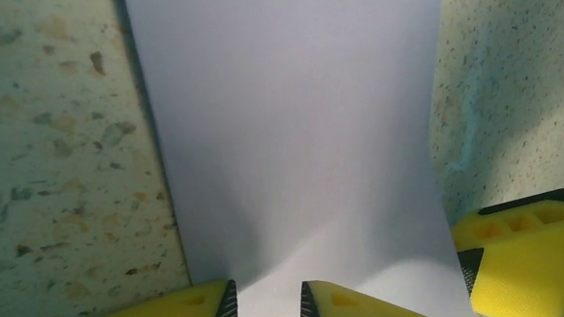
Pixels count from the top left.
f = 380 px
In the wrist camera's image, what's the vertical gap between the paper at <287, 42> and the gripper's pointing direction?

5.8 cm up.

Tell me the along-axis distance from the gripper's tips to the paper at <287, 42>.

1.9 cm.

